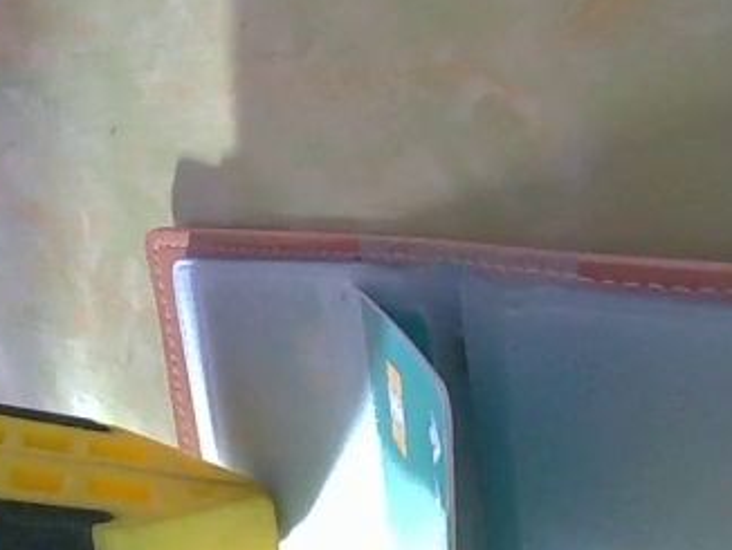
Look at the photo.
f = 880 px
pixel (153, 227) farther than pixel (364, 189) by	48 millimeters
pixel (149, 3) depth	165 millimeters
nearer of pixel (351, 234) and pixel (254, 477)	Pixel (351, 234)
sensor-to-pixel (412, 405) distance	122 millimeters
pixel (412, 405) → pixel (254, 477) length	57 millimeters
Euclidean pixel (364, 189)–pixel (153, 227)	65 millimeters
